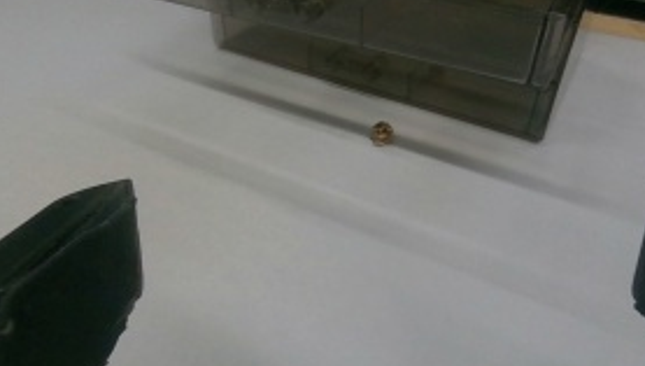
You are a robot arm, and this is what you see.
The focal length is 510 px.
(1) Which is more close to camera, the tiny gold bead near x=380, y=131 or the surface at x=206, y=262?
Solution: It's the surface at x=206, y=262.
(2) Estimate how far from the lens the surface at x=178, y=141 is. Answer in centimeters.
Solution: About 28.6 cm from the camera.
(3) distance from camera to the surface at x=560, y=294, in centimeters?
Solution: Roughly 20.4 cm from the viewpoint.
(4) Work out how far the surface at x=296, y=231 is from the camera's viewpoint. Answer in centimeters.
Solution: Depth: 23.2 cm.
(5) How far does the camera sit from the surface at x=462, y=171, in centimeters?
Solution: I'd say 26.4 cm.
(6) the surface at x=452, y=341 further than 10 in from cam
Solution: No.
